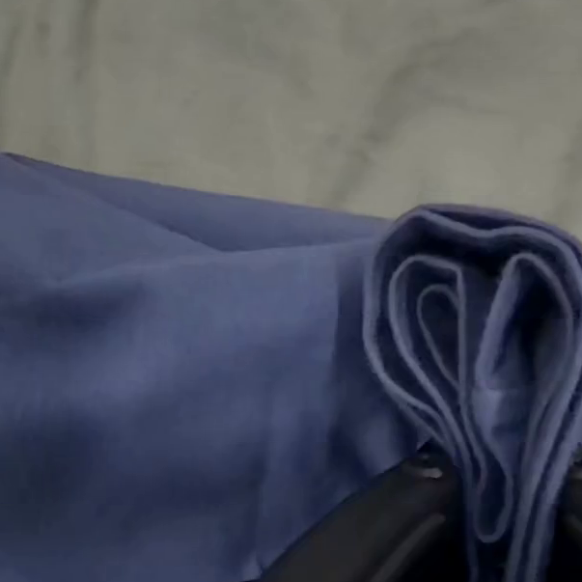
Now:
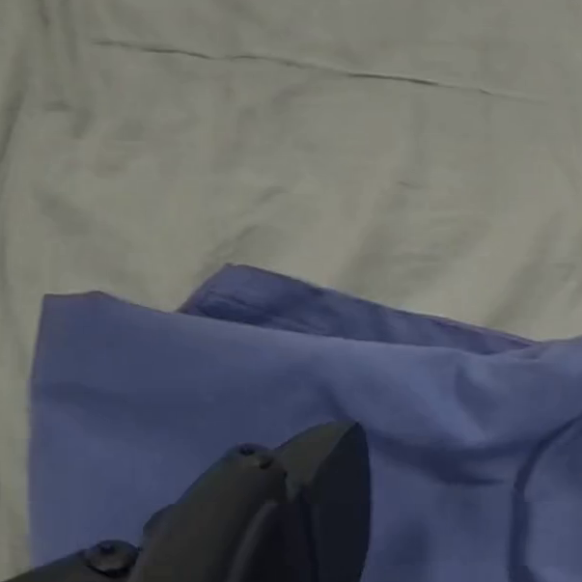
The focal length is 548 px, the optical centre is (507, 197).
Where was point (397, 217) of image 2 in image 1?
out of view
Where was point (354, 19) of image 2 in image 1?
out of view
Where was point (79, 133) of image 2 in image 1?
out of view
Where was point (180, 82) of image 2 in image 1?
out of view
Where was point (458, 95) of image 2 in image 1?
out of view
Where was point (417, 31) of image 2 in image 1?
out of view
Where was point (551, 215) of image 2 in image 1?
out of view
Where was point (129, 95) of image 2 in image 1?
out of view
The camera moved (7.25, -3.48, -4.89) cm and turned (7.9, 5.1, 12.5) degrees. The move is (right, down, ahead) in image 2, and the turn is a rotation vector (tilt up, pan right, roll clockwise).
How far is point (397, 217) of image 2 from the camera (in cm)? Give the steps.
Same point in image 1: out of view, so can't triangulate
Depth ~ 24.2 cm
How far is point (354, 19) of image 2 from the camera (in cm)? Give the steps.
Same point in image 1: out of view, so can't triangulate
Depth ~ 27.9 cm
